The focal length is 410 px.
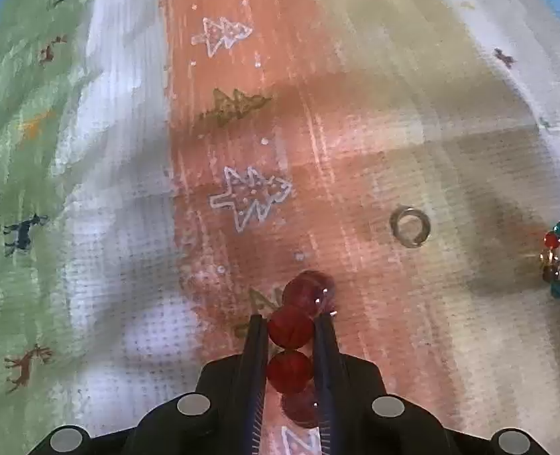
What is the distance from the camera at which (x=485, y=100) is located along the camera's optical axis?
0.226 metres

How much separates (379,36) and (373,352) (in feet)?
0.663

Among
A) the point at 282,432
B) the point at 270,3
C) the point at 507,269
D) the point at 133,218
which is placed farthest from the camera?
the point at 270,3

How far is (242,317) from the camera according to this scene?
19.0cm

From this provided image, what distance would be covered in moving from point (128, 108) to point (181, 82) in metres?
0.038

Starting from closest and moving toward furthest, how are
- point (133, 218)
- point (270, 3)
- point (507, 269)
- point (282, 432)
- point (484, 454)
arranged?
point (484, 454) → point (282, 432) → point (507, 269) → point (133, 218) → point (270, 3)

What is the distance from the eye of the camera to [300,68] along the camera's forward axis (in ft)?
0.806

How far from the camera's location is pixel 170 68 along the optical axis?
0.829 ft

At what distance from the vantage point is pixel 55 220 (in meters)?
0.213

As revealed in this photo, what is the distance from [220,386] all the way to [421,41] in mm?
254

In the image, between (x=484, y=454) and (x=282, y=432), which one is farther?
(x=282, y=432)

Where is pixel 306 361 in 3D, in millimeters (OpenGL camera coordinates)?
(7, -39, -115)

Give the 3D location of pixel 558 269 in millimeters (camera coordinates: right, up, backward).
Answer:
(147, -22, -181)

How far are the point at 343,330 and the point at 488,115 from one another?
15.6cm

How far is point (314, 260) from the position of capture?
201 mm

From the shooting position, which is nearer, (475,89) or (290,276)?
(290,276)

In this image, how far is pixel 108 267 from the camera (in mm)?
201

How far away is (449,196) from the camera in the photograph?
206mm

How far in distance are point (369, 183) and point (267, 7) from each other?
159mm

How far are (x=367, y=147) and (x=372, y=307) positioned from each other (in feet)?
0.288

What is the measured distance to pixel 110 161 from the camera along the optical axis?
22.6 centimetres

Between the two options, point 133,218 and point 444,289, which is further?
point 133,218

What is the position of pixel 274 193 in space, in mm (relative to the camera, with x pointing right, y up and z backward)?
(-3, 18, -214)
